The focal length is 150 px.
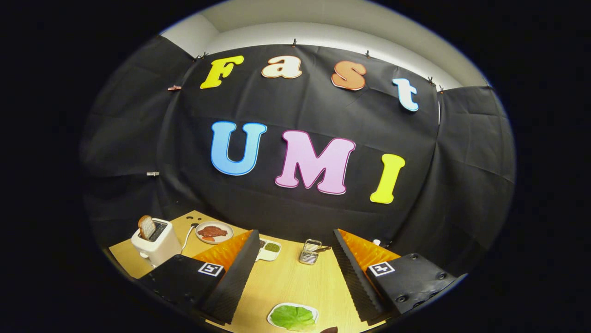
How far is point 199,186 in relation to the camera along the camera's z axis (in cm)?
79.2

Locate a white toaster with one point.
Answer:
(156,245)

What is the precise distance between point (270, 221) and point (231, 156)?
17.81 inches

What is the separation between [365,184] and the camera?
70.3 cm

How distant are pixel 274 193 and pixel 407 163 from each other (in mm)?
743

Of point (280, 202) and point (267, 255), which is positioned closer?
point (267, 255)

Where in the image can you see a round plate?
(226, 237)

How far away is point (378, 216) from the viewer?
0.72 metres

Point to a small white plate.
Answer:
[276,311]

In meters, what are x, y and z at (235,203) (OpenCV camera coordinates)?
(-0.356, 0.198, 0.773)

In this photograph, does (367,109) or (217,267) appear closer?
(217,267)

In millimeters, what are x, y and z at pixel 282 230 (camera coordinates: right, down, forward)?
(-89, 355, 760)

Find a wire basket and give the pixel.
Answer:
(310, 252)

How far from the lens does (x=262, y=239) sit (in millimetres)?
656

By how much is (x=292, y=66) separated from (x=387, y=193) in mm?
980

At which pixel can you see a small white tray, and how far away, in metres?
(269, 250), 0.578 metres

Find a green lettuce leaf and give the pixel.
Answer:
(292, 317)

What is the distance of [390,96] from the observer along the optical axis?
0.64 m

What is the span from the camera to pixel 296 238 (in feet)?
2.49

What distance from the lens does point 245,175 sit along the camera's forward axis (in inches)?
29.38

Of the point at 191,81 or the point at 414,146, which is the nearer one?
the point at 414,146

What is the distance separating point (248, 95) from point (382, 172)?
0.86m

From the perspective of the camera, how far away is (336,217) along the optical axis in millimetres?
731
